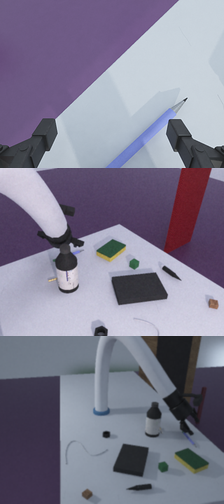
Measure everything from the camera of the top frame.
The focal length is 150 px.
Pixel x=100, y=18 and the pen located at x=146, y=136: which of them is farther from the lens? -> Pixel x=100, y=18 is more distant.
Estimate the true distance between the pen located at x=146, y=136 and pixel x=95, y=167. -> Straight line: 0.063 metres.
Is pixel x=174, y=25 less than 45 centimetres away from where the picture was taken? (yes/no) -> Yes
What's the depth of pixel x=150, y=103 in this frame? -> About 0.169 metres from the camera.
